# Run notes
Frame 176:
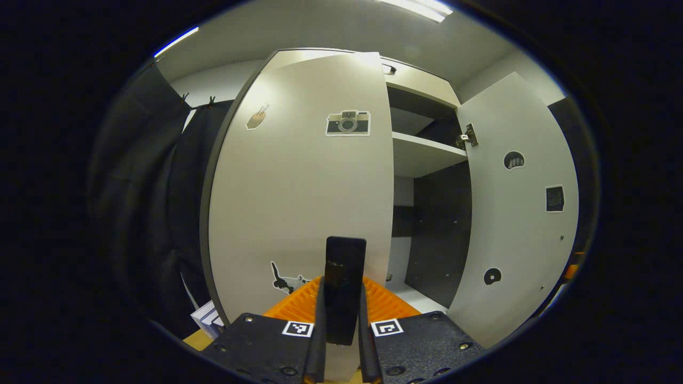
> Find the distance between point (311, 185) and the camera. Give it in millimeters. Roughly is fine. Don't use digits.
one hundred ninety-three millimetres
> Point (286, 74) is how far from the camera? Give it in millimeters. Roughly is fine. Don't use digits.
two hundred thirty-six millimetres
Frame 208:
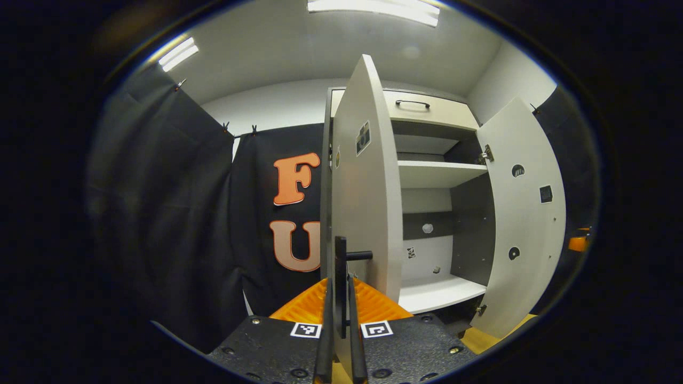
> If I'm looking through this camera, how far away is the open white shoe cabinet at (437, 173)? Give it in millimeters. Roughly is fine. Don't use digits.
four hundred thirteen millimetres
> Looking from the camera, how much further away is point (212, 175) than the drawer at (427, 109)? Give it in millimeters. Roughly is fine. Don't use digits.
three hundred seventy-three millimetres
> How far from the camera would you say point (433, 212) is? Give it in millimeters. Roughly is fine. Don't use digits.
six hundred fourteen millimetres
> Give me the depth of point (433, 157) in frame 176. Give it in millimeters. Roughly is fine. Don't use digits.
three hundred thirty-one millimetres
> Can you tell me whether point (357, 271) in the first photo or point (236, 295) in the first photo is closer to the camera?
point (357, 271) in the first photo
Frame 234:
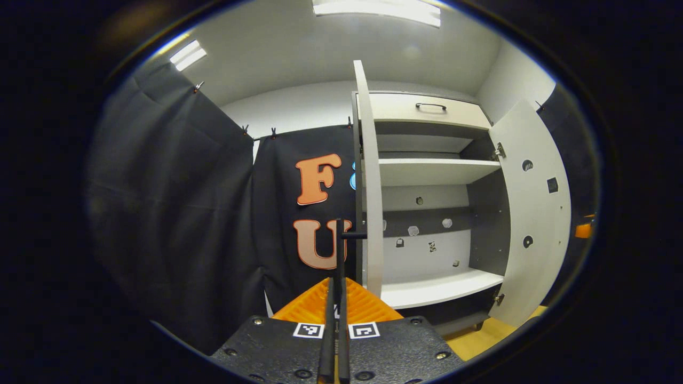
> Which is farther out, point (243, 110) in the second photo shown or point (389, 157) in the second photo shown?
point (243, 110) in the second photo shown
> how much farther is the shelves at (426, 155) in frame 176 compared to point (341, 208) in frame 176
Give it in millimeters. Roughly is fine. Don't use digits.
one hundred forty-two millimetres
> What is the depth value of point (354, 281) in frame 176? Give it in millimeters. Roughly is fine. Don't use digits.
one hundred twenty-eight millimetres
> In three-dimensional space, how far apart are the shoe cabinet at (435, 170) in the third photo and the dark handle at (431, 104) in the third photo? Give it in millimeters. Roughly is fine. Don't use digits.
two hundred forty-four millimetres
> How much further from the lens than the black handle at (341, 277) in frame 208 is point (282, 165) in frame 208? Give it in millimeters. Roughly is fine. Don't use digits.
seven hundred ninety-one millimetres
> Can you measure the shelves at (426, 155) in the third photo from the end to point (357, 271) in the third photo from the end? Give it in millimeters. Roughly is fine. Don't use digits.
three hundred eleven millimetres
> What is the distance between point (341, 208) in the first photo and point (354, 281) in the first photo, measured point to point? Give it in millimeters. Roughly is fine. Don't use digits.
eighty-eight millimetres
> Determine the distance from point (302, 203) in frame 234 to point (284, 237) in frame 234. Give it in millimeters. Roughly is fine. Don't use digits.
two hundred forty-seven millimetres
